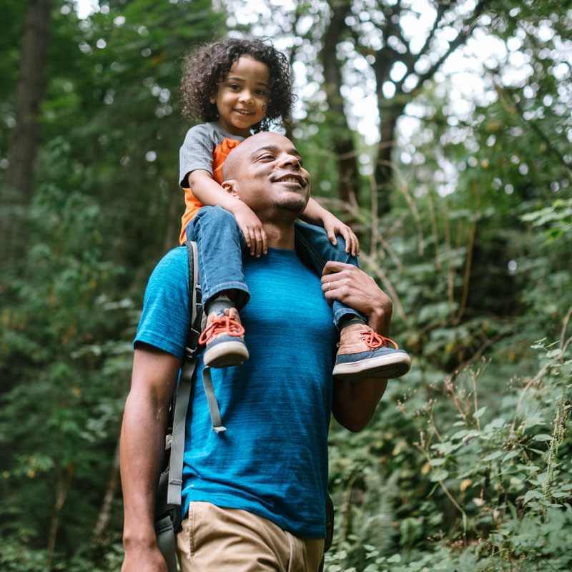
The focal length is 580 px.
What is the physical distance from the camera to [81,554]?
18.6 feet

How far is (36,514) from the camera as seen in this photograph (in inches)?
252

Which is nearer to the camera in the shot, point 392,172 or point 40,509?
point 40,509

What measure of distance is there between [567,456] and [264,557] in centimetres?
202

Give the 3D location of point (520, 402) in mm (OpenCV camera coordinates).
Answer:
(1203, 597, 2975)

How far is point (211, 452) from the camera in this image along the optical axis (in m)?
1.69

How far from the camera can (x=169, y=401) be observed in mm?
1823

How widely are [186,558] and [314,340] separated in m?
0.75

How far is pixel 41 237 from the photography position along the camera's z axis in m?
7.50

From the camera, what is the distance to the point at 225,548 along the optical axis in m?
1.56

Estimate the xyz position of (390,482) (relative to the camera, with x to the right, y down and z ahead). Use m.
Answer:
(0.81, 1.51, 4.46)

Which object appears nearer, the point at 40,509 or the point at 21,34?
the point at 40,509

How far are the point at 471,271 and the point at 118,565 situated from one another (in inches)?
214

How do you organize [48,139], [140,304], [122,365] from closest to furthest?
[122,365] < [140,304] < [48,139]

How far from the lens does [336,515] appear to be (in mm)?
4355

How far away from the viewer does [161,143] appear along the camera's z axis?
277 inches

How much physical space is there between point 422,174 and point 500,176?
3.69 ft

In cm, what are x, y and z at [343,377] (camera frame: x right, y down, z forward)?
(19, 30, 187)

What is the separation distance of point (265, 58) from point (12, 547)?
5.04 meters

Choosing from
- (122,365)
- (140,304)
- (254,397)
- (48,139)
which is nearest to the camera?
(254,397)

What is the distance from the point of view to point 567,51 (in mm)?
4910

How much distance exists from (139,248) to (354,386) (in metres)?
6.26
